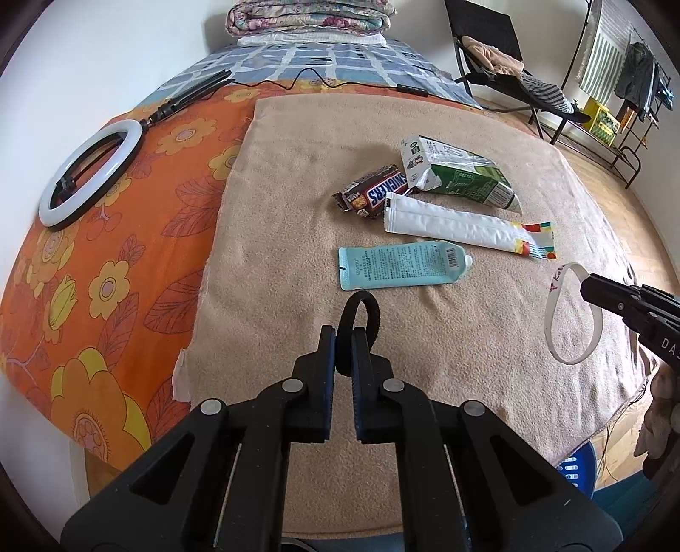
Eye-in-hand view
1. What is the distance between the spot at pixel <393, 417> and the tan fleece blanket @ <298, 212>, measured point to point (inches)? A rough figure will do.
Just about 7 in.
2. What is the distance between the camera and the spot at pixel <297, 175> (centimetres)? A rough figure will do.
That's 24 cm.
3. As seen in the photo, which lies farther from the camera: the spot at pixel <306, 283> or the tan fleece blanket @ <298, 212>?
The tan fleece blanket @ <298, 212> is farther.
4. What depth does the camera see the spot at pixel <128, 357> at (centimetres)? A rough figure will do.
Somewhere near 14 cm.
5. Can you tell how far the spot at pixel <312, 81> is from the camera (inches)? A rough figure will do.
It's about 16 in away.
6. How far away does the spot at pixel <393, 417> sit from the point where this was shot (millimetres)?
I'd say 68 mm.
